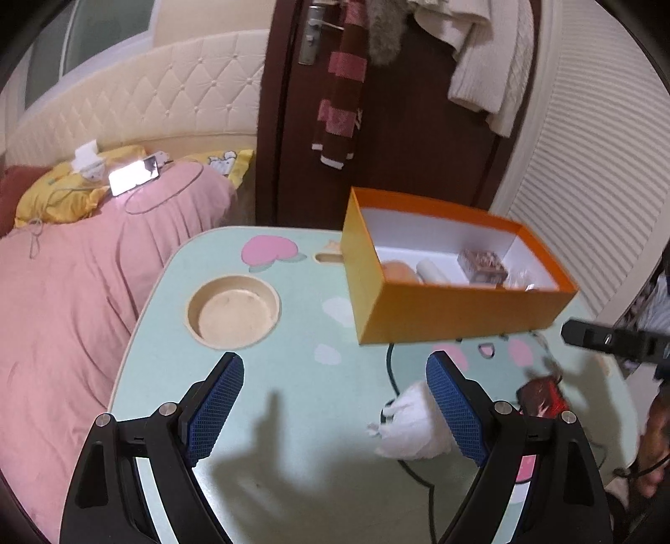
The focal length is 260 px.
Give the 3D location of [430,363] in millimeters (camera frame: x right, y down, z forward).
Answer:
(43, 36, 109)

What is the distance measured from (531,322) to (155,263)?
519mm

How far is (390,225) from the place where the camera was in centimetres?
25.4

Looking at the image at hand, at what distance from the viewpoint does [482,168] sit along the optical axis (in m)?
0.698

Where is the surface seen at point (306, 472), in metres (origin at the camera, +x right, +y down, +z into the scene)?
(-0.016, 0.105, 0.116)

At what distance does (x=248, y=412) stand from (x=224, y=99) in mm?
793

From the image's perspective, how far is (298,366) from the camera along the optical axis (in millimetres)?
168

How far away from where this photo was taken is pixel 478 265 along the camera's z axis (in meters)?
0.253

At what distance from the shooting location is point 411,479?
117 mm

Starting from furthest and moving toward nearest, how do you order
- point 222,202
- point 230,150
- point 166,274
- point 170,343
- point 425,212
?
point 230,150 > point 222,202 > point 425,212 > point 166,274 > point 170,343

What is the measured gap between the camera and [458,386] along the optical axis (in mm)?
81

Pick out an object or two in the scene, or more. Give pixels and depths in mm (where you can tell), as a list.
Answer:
- pink bed (84, 272)
- dark door (398, 147): 677 mm
- round recessed cup holder (233, 312): 205 mm
- crumpled white tissue (408, 427): 119 mm

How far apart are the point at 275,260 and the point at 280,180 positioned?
0.606 meters

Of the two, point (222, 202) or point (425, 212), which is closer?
point (425, 212)

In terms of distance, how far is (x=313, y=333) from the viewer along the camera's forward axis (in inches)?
7.49

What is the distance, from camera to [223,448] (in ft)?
0.387

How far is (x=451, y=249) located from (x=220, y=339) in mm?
253

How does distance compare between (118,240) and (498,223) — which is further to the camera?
(118,240)
